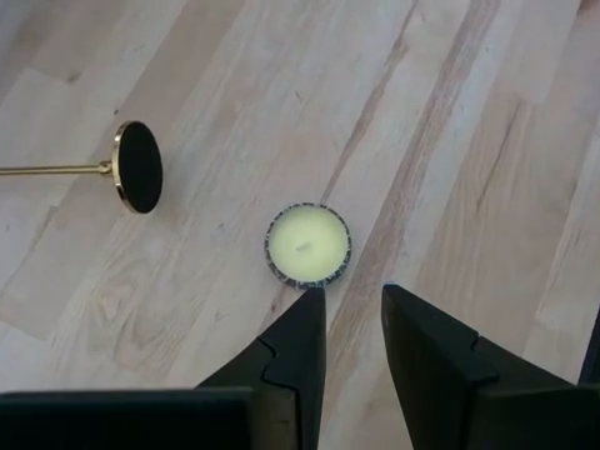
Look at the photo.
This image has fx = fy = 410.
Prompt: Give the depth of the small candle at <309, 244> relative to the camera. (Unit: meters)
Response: 0.289 meters.

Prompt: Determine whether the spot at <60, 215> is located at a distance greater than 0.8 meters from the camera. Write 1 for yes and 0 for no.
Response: 0

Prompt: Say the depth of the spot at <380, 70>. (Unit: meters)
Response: 0.356 meters.

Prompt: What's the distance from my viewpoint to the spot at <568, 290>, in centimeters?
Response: 30.8 centimeters.

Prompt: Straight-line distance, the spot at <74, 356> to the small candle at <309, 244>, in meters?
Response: 0.193 meters.

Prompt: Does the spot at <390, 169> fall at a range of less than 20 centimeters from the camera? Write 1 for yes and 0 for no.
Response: 0

